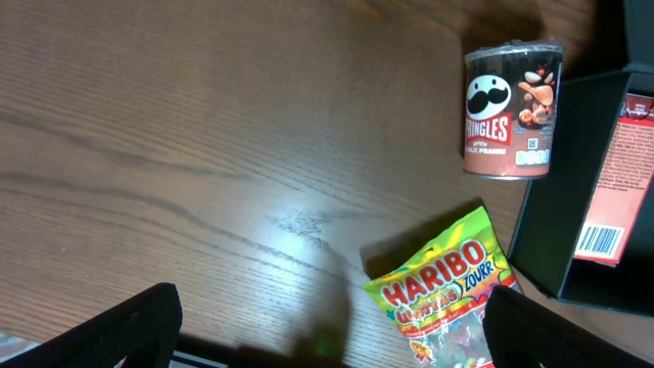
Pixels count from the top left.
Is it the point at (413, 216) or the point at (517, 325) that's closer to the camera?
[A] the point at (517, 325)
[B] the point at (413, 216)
[A]
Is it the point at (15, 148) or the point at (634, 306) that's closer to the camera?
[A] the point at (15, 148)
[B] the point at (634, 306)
[B]
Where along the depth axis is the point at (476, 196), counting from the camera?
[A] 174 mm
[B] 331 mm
[B]
